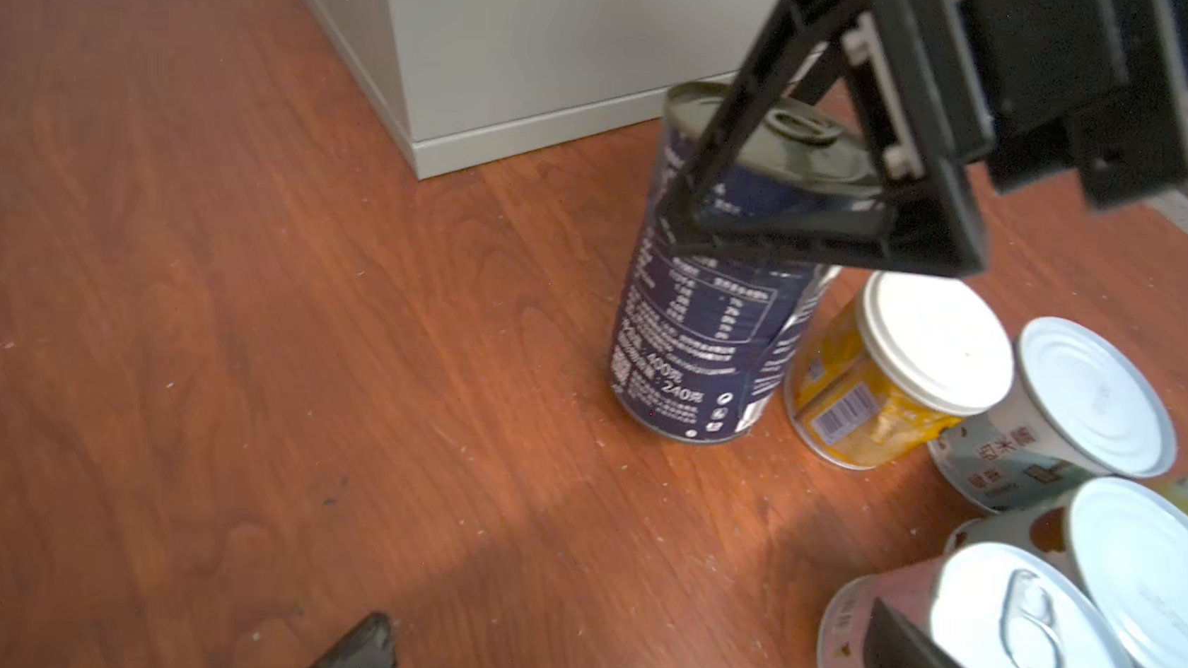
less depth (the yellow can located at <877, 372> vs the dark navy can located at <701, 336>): dark navy can
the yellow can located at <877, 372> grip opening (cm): 6.5
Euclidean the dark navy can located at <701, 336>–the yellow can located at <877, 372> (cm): 8.1
